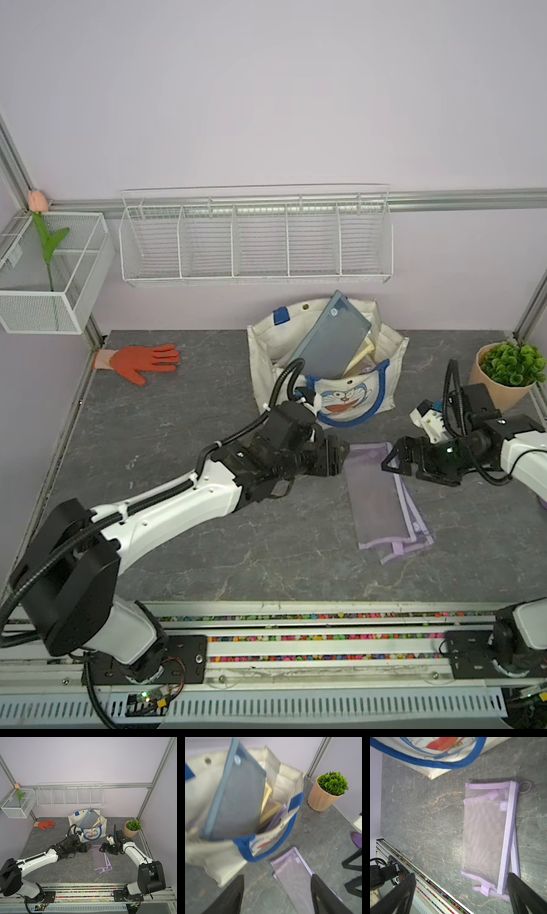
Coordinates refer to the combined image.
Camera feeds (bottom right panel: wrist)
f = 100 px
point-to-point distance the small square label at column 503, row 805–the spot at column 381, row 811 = 70 cm.
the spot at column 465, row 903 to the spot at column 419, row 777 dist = 42 cm.
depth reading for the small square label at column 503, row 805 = 21 cm.
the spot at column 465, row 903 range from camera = 29 cm.
